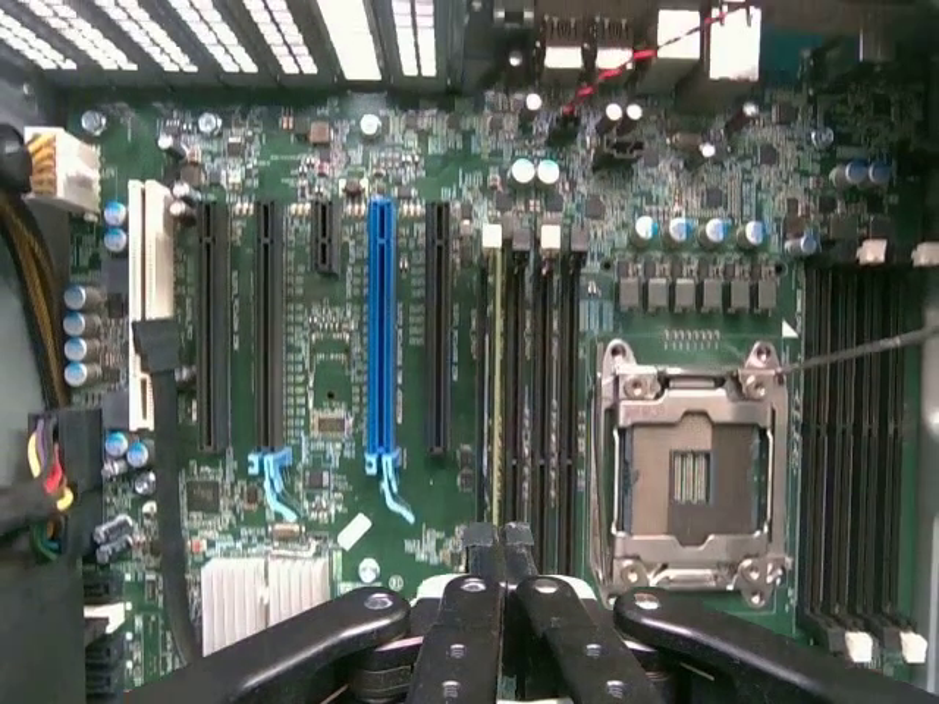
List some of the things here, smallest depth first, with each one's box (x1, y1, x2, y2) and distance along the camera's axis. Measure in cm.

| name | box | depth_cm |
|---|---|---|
| black cable | [132, 318, 201, 663] | 19.1 |
| white connector slot | [128, 180, 175, 431] | 19.6 |
| silver capacitor | [95, 535, 134, 565] | 20.1 |
| silver capacitor | [63, 285, 104, 311] | 20.2 |
| silver capacitor | [63, 311, 101, 337] | 20.2 |
| silver capacitor | [63, 337, 101, 362] | 20.3 |
| black RAM slot | [311, 199, 342, 276] | 20.3 |
| silver capacitor | [63, 362, 103, 389] | 20.3 |
| blue expansion slot | [365, 197, 415, 524] | 20.5 |
| black expansion slot | [254, 201, 285, 447] | 20.6 |
| black RAM slot | [195, 202, 232, 453] | 20.6 |
| silver capacitor | [92, 513, 135, 544] | 20.9 |
| black RAM slot | [556, 252, 582, 575] | 21.0 |
| black RAM slot | [424, 202, 452, 456] | 21.1 |
| green motherboard | [73, 82, 921, 685] | 21.4 |
| black RAM slot | [502, 252, 530, 522] | 21.4 |
| black RAM slot | [530, 257, 556, 573] | 21.4 |
| black RAM slot | [475, 260, 497, 522] | 21.5 |
| silver CPU socket | [591, 340, 791, 607] | 21.7 |

